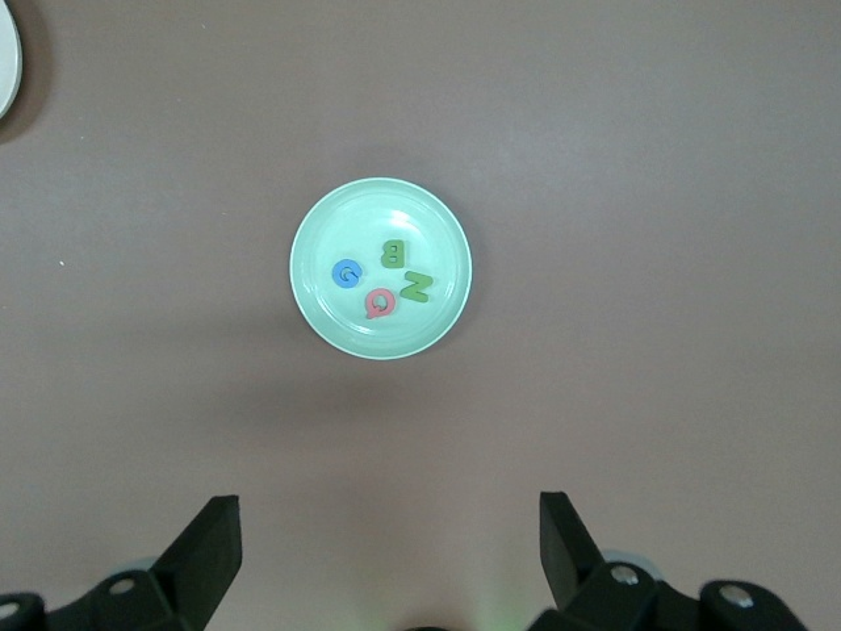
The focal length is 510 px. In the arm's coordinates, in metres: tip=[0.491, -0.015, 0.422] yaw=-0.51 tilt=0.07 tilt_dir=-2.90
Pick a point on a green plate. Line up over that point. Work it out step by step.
Green plate: at (381, 268)
Spot straight below the gripper: (428, 309)
Error right in the image ≈ -0.052 m
Error up in the image ≈ 0.046 m
Image right, in the arm's axes = (cos(yaw), sin(yaw)) = (cos(-0.51), sin(-0.51)) = (0.873, -0.488)
Image up, in the arm's axes = (-sin(yaw), cos(yaw)) = (0.488, 0.873)
Move = error right * image right + error up * image up = -0.052 * (0.873, -0.488) + 0.046 * (0.488, 0.873) = (-0.023, 0.066) m
New position = tip + move = (0.491, -0.015) + (-0.023, 0.066) = (0.468, 0.051) m
Length of the move = sqrt((-0.023)^2 + 0.066^2) = 0.070 m
Already lined up (within 0.02 m)? 0.070 >= 0.02, so no
